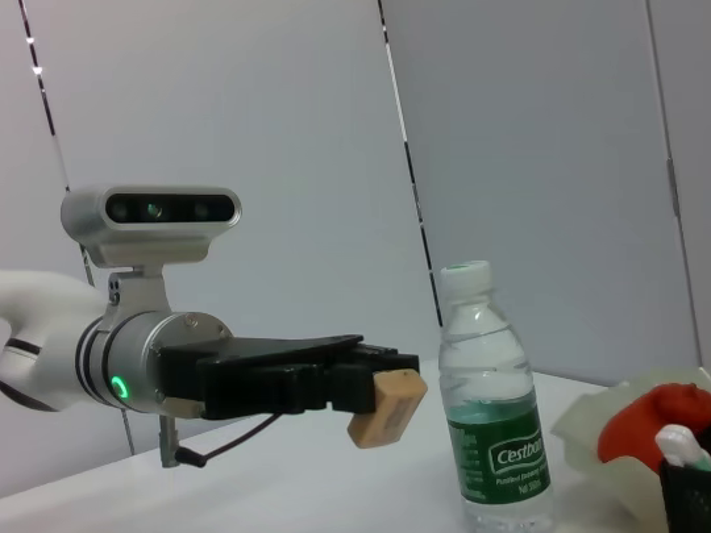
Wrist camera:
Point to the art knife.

not in this picture

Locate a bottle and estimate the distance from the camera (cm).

[495, 420], 49.1 cm

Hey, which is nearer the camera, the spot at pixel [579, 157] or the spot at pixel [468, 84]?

spot at pixel [579, 157]

